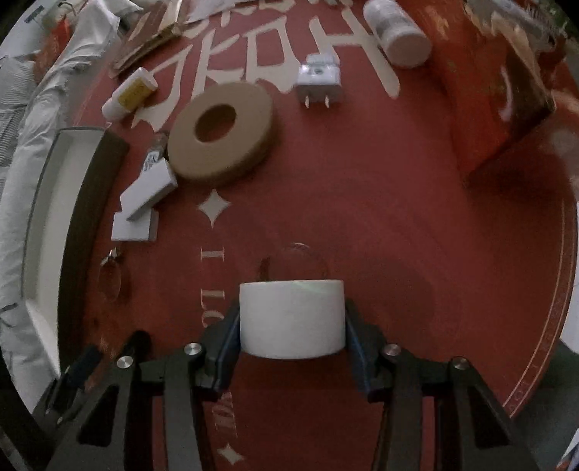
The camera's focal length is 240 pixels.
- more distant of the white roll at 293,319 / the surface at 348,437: The surface at 348,437.
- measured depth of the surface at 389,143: 13.4 centimetres.
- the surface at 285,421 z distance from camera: 12.1 centimetres.
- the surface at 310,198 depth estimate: 13.9 centimetres.
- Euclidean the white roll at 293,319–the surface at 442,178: 12.3 centimetres.
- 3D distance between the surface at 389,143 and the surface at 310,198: 6.3 centimetres.
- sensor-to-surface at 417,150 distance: 13.0 centimetres.
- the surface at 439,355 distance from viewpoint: 10.9 centimetres.
